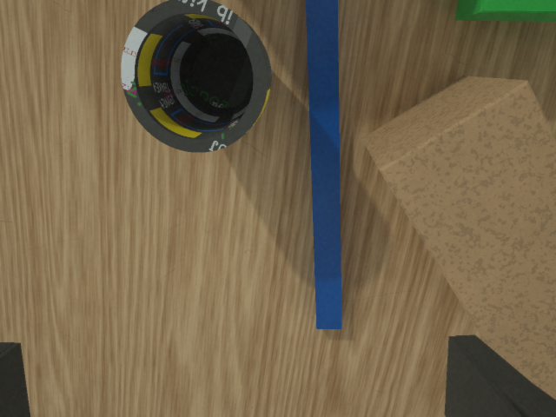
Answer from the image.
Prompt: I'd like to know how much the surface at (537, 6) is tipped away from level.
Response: approximately 1°

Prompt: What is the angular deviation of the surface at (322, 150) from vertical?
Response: approximately 90°

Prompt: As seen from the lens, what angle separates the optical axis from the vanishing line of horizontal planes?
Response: approximately 71°

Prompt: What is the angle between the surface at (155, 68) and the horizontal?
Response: approximately 86°

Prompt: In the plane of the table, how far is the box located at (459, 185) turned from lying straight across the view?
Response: approximately 56°

